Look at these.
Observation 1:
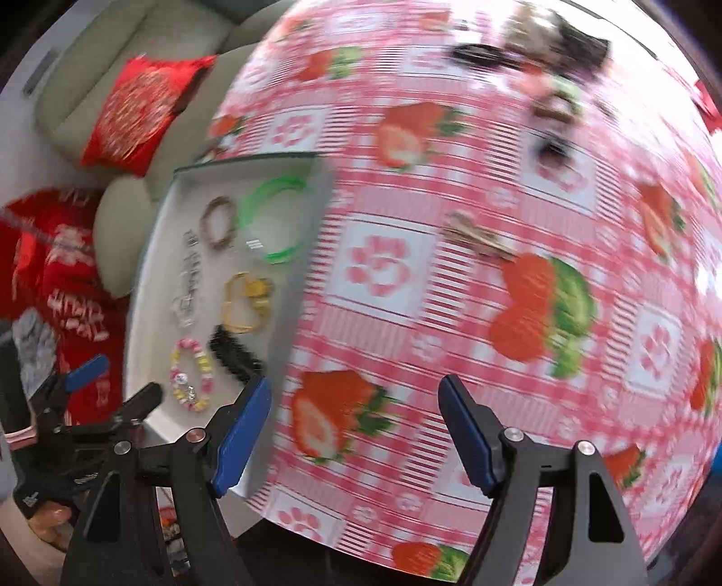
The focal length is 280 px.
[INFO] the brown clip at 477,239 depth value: 7.0 inches
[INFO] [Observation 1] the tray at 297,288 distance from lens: 7.9 inches
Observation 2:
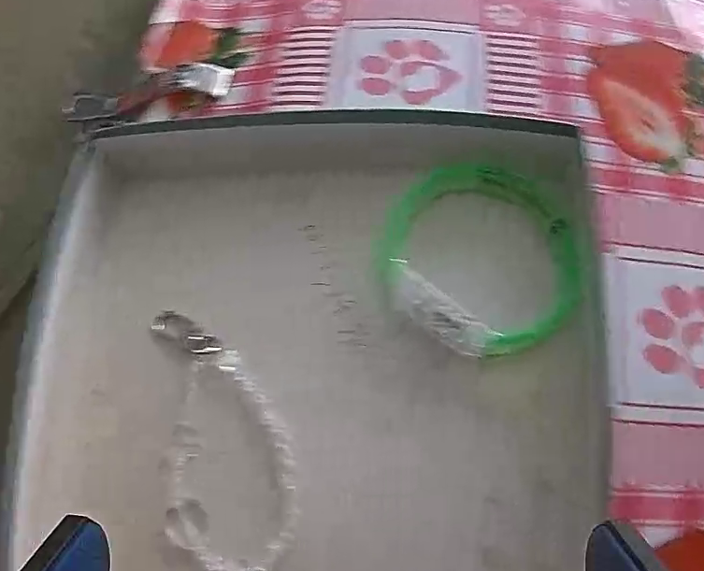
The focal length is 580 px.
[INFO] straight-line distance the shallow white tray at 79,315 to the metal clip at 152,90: 5.1 inches
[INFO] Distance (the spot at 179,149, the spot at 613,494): 8.9 inches
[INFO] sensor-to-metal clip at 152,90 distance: 11.1 inches
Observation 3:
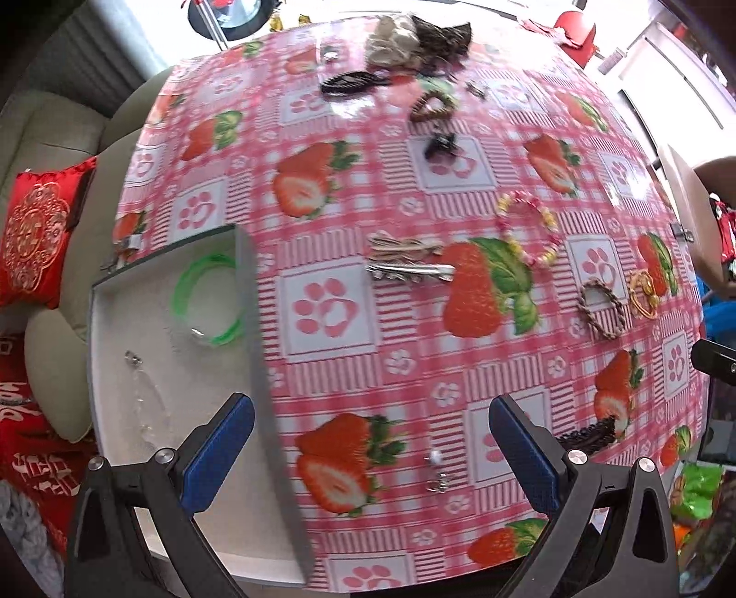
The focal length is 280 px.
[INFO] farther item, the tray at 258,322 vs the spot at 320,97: the spot at 320,97
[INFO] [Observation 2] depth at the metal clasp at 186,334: 8.8 inches
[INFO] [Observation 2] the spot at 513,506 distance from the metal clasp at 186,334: 5.6 inches
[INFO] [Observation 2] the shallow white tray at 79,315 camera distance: 8.8 inches
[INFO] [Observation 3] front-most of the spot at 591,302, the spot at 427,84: the spot at 591,302
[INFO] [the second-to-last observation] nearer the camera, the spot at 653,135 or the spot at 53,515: the spot at 53,515
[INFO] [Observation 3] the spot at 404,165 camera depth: 9.0 inches
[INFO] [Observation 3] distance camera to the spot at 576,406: 7.3 inches
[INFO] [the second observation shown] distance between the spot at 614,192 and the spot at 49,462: 10.4 inches
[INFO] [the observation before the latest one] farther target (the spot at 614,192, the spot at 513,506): the spot at 614,192
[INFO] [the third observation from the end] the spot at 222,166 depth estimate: 9.0 inches
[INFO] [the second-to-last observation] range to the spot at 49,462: 7.8 inches
